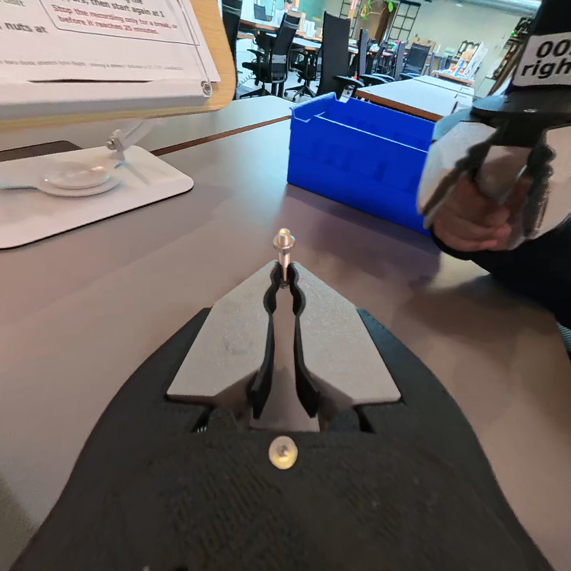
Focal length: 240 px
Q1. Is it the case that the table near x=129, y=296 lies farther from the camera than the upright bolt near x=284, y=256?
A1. yes

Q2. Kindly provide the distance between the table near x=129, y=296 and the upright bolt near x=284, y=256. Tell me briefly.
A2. Around 15.5 cm.

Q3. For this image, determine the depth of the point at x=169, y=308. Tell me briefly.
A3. Close to 20.2 cm.

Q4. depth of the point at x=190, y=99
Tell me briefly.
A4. About 23.1 cm.

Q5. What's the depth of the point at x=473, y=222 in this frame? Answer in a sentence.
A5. The depth is 21.5 cm.

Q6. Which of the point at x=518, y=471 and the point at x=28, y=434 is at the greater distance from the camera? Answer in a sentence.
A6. That's the point at x=518, y=471.

